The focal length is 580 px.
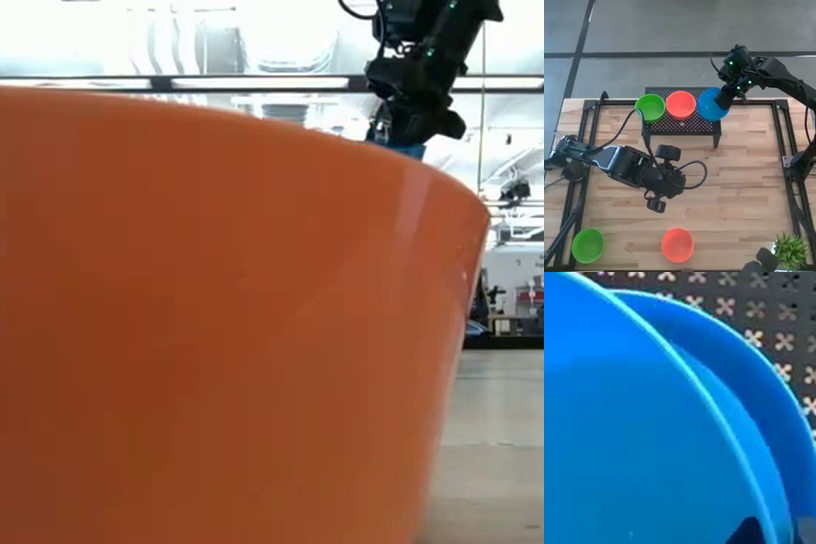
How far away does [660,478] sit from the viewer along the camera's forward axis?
13.7 cm

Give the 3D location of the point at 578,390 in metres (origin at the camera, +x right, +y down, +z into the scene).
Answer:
(-0.024, -0.004, 0.143)

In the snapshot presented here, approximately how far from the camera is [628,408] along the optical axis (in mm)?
138

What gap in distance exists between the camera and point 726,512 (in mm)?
130

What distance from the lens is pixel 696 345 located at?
137 millimetres

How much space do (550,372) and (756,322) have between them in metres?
0.090

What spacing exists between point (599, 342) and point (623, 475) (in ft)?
0.104

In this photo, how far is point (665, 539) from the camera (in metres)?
0.138

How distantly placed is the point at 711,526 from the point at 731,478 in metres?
0.012

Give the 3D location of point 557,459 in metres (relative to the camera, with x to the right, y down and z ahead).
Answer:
(-0.030, 0.013, 0.147)

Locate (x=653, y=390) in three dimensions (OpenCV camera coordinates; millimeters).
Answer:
(-6, -4, 135)

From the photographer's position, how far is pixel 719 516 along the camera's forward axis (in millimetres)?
131

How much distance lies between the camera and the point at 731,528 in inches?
5.08

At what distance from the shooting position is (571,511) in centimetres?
14.6

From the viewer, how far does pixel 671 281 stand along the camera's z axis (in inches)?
8.55
